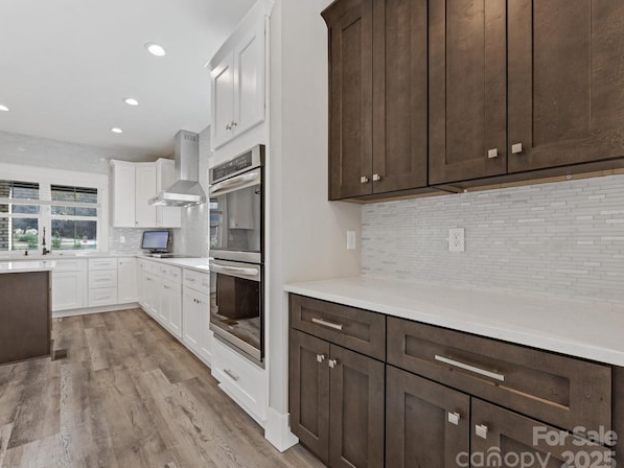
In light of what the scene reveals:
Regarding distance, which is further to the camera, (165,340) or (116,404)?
(165,340)

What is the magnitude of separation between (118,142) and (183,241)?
194 cm

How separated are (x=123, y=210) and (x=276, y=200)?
4.71 meters

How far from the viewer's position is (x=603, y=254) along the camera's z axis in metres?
1.21

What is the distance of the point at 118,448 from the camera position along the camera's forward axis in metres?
1.71

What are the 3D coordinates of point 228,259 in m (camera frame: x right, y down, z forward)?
(-0.56, 0.17, 2.08)

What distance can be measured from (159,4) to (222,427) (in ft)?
9.38

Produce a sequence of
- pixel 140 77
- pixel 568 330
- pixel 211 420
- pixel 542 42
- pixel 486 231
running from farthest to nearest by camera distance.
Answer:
pixel 140 77 > pixel 211 420 > pixel 486 231 > pixel 542 42 > pixel 568 330

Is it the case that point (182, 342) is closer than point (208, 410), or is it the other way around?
point (208, 410)

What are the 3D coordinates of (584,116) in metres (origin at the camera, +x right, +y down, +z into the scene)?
(0.86, -0.37, 1.02)

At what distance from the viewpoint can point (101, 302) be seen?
4.94m

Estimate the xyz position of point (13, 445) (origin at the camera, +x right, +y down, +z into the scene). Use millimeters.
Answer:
(-1673, 1185, 1717)

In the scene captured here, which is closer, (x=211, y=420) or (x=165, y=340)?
(x=211, y=420)

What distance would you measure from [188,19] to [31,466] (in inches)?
116

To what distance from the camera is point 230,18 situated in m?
2.35

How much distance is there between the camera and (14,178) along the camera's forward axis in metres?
4.72

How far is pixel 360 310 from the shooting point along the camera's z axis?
1.30m

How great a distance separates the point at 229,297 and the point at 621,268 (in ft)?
6.42

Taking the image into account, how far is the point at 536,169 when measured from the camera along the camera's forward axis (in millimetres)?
1122

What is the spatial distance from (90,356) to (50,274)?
93 cm

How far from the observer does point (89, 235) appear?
17.8 ft

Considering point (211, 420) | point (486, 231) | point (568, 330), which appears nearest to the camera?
point (568, 330)

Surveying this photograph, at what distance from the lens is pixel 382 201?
6.39 feet
